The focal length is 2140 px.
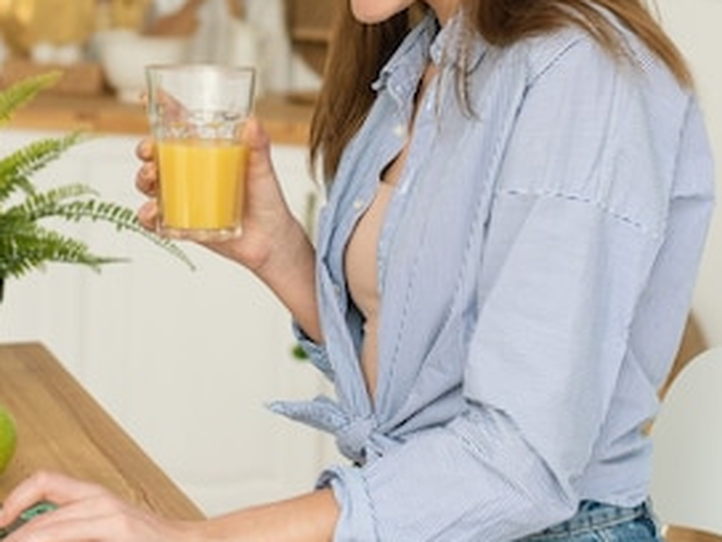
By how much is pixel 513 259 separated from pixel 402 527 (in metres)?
0.21

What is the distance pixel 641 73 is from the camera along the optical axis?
166 cm

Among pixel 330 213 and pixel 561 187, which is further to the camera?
pixel 330 213

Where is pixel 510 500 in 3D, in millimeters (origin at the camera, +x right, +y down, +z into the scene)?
(109, 167, 1570)

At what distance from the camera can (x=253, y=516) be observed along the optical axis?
62.3 inches

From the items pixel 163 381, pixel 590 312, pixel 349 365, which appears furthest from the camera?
pixel 163 381

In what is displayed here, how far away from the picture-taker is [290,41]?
15.4 feet

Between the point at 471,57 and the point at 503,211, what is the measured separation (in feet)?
0.60

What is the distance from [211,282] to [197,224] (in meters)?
2.30

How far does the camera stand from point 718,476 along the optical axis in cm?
191

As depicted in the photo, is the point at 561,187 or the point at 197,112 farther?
the point at 197,112

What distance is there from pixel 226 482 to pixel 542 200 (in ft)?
9.19

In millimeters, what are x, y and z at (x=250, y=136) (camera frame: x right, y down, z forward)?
(-100, -122, 1937)

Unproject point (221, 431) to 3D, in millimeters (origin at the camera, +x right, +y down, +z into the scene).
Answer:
(-278, 320, 4277)

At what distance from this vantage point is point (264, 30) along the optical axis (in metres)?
4.63

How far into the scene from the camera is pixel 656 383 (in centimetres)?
176

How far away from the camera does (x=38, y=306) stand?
425 cm

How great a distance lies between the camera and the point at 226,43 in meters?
4.64

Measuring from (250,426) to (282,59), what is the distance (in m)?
0.89

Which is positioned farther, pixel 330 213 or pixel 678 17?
pixel 678 17

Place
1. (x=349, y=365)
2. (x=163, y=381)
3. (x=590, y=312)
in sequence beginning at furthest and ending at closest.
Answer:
(x=163, y=381), (x=349, y=365), (x=590, y=312)

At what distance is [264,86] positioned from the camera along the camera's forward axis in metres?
4.71
